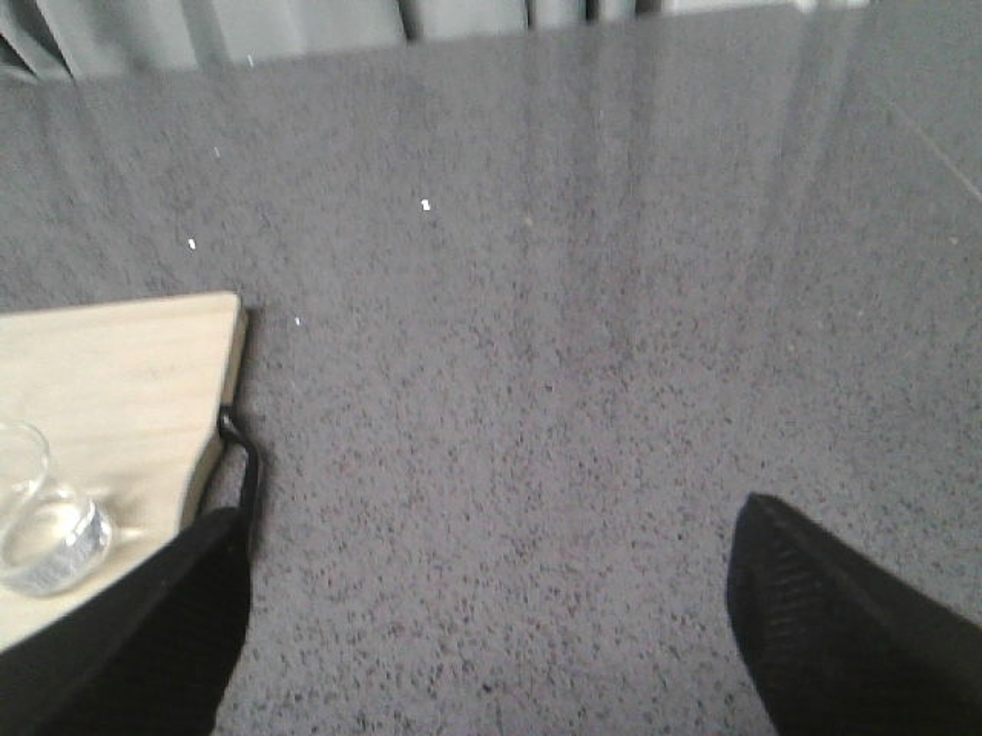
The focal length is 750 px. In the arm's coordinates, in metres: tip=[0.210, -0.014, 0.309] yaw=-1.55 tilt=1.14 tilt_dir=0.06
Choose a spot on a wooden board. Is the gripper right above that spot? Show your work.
Wooden board: pixel (125, 382)
Going straight down, the gripper lands: below the image
Offset right in the image ≈ -0.202 m
Offset up in the image ≈ 0.205 m
Image right, in the arm's axes = (cos(yaw), sin(yaw)) = (cos(-1.55), sin(-1.55)) = (0.021, -1.000)
Image up, in the arm's axes = (-sin(yaw), cos(yaw)) = (1.000, 0.021)
Move = offset right * image right + offset up * image up = -0.202 * (0.021, -1.000) + 0.205 * (1.000, 0.021) = (0.201, 0.206) m
New position = tip + move = (0.210, -0.014) + (0.201, 0.206) = (0.411, 0.192) m
Length of the move = sqrt(0.201^2 + 0.206^2) = 0.288 m
Lined up (within 0.02 m)? 0.288 >= 0.02, so no
